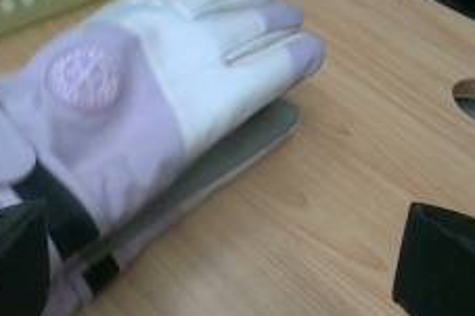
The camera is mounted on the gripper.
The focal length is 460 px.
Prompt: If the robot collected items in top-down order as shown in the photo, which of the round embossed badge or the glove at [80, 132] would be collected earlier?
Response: The round embossed badge

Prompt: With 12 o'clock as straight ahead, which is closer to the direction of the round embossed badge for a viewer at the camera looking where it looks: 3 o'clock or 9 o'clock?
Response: 9 o'clock

